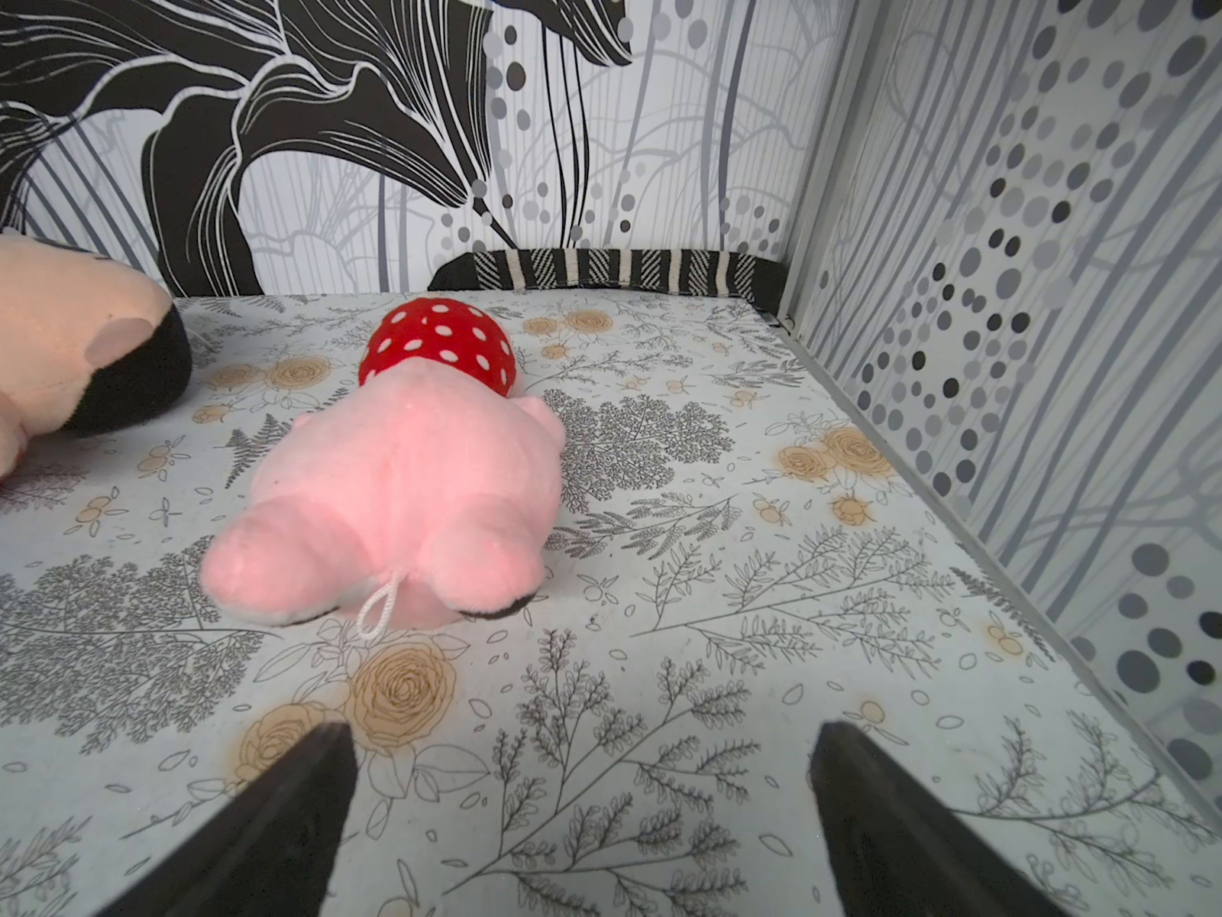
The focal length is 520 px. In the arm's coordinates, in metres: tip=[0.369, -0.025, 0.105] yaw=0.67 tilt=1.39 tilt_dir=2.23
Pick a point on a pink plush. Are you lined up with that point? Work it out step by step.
Pink plush: at (405, 484)
Spot straight below the gripper: (570, 908)
Error right in the image ~ -0.055 m
Error up in the image ~ 0.075 m
Image right, in the arm's axes = (cos(yaw), sin(yaw)) = (cos(0.67), sin(0.67)) = (0.784, 0.621)
Image up, in the arm's axes = (-sin(yaw), cos(yaw)) = (-0.621, 0.784)
Move = error right * image right + error up * image up = -0.055 * (0.784, 0.621) + 0.075 * (-0.621, 0.784) = (-0.090, 0.025) m
Target = tip + move = (0.369, -0.025) + (-0.090, 0.025) = (0.279, 0.000) m
Distance to move = sqrt((-0.090)**2 + 0.025**2) = 0.093 m
Lined up (within 0.02 m)? 0.093 >= 0.02, so no
